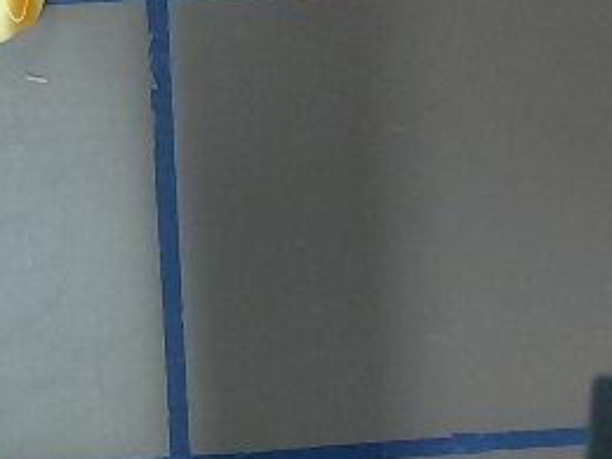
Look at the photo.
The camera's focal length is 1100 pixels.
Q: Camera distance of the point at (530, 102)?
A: 537 mm
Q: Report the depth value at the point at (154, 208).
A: 523 mm
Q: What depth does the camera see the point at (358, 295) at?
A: 552 mm
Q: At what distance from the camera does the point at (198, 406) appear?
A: 555 mm
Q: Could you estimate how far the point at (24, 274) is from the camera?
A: 522 mm
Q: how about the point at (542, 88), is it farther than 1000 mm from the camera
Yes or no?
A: no
